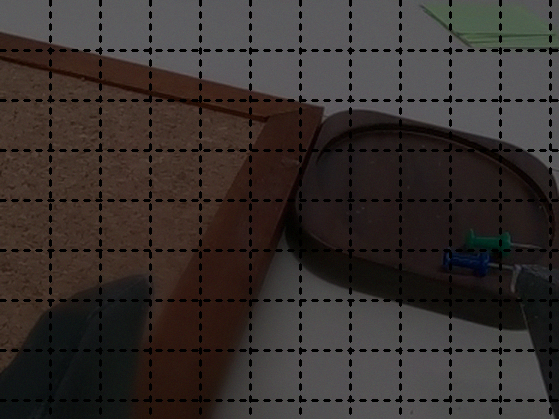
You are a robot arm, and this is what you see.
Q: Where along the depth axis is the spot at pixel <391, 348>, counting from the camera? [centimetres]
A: 14.8 cm.
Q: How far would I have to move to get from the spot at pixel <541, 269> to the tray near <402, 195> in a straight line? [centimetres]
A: 9.3 cm.
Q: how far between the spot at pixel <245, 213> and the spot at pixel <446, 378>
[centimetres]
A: 7.1 cm.
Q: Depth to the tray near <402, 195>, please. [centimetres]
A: 19.3 cm.
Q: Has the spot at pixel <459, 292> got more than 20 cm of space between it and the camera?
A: No.
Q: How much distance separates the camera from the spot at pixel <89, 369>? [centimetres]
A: 7.1 cm.
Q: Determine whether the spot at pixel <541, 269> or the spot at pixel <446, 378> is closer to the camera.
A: The spot at pixel <541, 269>.
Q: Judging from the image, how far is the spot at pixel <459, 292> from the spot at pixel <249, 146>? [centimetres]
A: 8.5 cm.
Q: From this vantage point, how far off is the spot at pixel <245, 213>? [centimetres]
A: 16.3 cm.
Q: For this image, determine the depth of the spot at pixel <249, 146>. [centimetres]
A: 19.6 cm.
